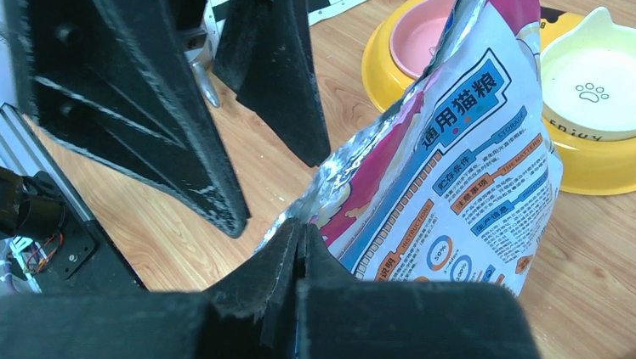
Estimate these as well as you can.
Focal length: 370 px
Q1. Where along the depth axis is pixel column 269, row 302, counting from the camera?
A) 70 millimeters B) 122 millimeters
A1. A) 70 millimeters

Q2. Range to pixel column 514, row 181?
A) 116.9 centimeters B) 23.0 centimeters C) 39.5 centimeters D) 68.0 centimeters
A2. B) 23.0 centimeters

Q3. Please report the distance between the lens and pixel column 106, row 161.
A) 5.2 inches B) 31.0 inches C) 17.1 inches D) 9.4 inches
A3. A) 5.2 inches

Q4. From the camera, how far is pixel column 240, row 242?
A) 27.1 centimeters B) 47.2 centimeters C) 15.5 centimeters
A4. B) 47.2 centimeters

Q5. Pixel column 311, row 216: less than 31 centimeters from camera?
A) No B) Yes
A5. B) Yes

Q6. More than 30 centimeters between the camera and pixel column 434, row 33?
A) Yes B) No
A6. A) Yes

